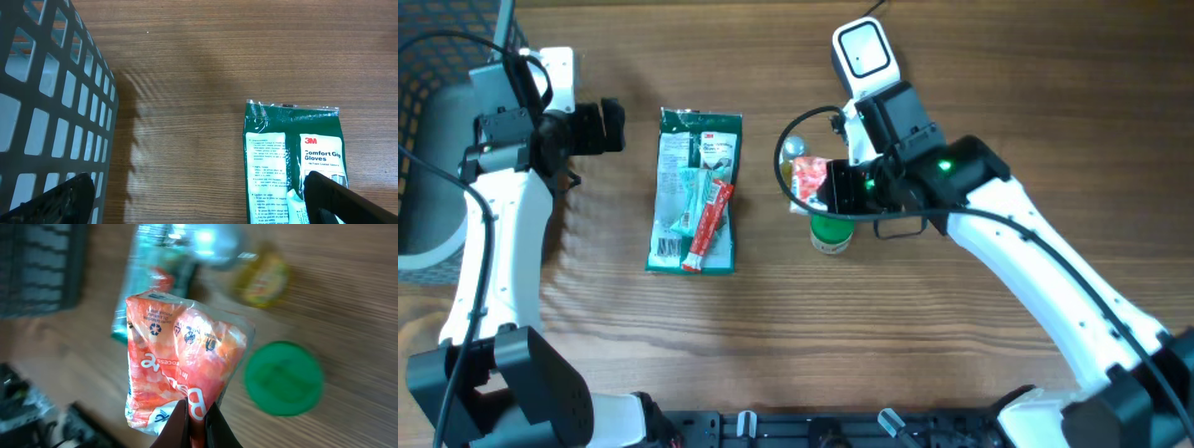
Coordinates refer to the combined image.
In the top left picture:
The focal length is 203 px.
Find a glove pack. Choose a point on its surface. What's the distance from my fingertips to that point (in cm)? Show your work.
Where the fingertips would meet: pixel (197, 183), depth: about 9.5 cm
Glove pack: pixel (292, 162), depth: about 26.0 cm
Forward = object depth - fingertip depth = 26.0 - 9.5 = 16.5 cm
Right of the fingertips: about 12.1 cm
Down from the fingertips: about 3.1 cm
Total distance = sqrt(forward^2 + right^2 + down^2) = sqrt(16.5^2 + 12.1^2 + 3.1^2) = 20.7 cm
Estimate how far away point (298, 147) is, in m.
0.265
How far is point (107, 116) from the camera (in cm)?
23.7
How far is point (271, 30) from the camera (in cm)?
33.5
